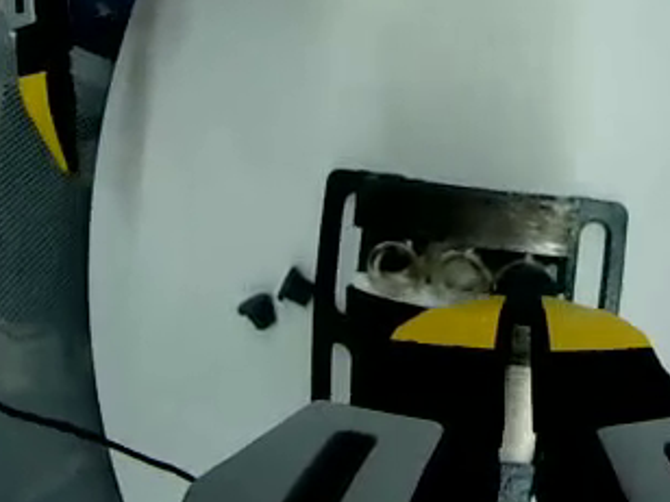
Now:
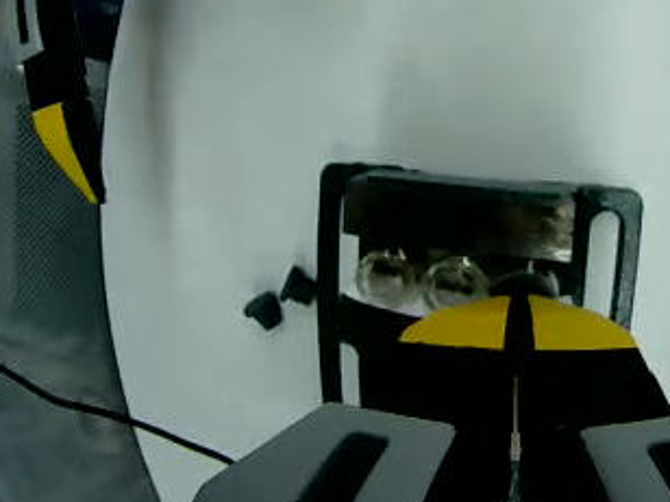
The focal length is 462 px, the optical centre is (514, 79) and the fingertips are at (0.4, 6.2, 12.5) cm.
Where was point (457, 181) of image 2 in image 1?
[458, 183]
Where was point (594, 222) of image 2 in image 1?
[583, 232]
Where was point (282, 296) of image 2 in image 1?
[279, 295]
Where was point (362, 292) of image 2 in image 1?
[371, 281]
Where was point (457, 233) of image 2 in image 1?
[460, 227]
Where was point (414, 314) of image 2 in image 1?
[420, 303]
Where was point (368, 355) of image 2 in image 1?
[360, 355]
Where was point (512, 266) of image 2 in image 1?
[515, 257]
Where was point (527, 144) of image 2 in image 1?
[511, 156]
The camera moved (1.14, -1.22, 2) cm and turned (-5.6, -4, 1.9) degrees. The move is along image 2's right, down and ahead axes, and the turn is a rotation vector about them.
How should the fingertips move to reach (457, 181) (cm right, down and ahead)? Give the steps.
Match in image 1: (458, 183)
Lens distortion: small
Without the rotation = (458, 183) rotated by (5.6, 4, -1.9) degrees = (494, 137)
Parallax in y = 137 - 181 = -44 px
Pixels from centre = 137 - 79 = 58 px
Depth = (focal length * move down - pixels from centre * move ahead) / parallax = (462 * (-1.22) - 58 * 2) / (-44) = (-563.64 - 116) / (-44) = -679.64 / (-44) = 15.4 cm
Right of the camera = (x - centre x) * depth / focal length = (457 - 514) * 15.4 / 462 = -1.9 cm
Down from the camera = (y - centre y) * depth / focal length = (181 - 79) * 15.4 / 462 = 3.4 cm
From the fingertips = (right, down, depth) - fingertips = (-1.9, 3.4, 15.4) - (0.4, 6.2, 12.5) = (-2.3, -2.8, 2.9) cm
If I closed now, would that point be between the fingertips? no
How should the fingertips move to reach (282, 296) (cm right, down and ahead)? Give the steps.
Match in image 1: (279, 295)
Lens distortion: noticeable, but triangulation still works here
Without the rotation = (279, 295) rotated by (5.6, 4, -1.9) degrees = (332, 243)
Parallax in y = 243 - 296 = -53 px
Pixels from centre = 243 - 79 = 164 px
Depth = (focal length * move down - pixels from centre * move ahead) / parallax = (462 * (-1.22) - 164 * 2) / (-53) = (-563.64 - 328) / (-53) = -891.64 / (-53) = 16.8 cm
Right of the camera: about -10.1 cm
Down from the camera: about 9.5 cm
From the fingertips = (right, down, depth) - fingertips = (-10.1, 9.5, 16.8) - (0.4, 6.2, 12.5) = (-10.5, 3.3, 4.3) cm
If I closed now, would that point be between the fingertips? no
